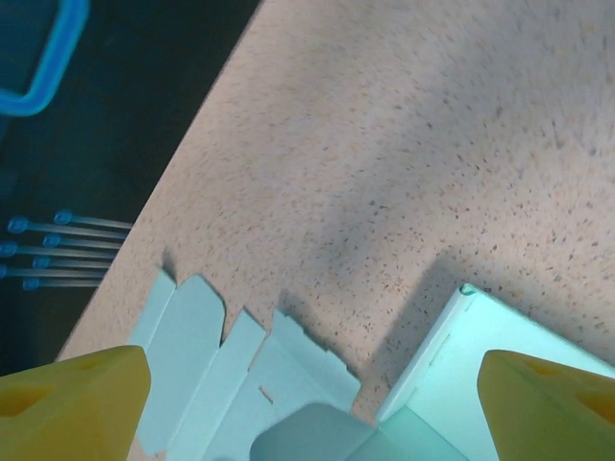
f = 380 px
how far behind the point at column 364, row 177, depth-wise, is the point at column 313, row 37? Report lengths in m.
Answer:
0.047 m.
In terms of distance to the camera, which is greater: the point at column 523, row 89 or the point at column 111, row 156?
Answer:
The point at column 111, row 156.
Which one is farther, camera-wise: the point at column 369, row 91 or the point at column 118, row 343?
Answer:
The point at column 118, row 343.
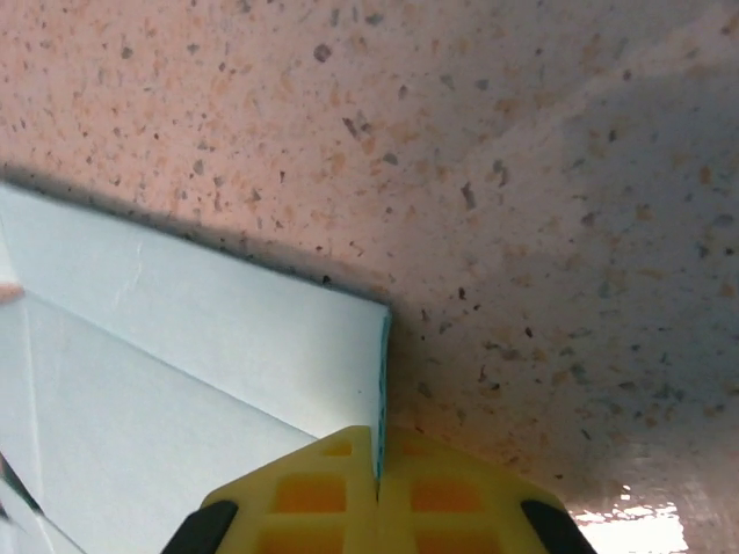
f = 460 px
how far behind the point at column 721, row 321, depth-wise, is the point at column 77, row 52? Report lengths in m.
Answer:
0.056 m.
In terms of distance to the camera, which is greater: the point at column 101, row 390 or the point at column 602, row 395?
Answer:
The point at column 101, row 390.
